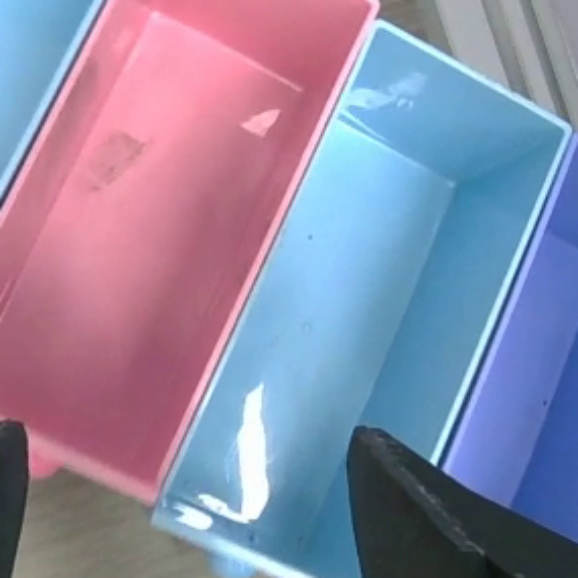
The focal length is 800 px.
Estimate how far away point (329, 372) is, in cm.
30.7
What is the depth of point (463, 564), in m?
0.09
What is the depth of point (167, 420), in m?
0.25
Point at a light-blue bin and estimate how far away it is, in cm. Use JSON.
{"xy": [382, 291], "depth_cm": 31.3}
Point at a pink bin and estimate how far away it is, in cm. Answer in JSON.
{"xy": [98, 303], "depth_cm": 29.3}
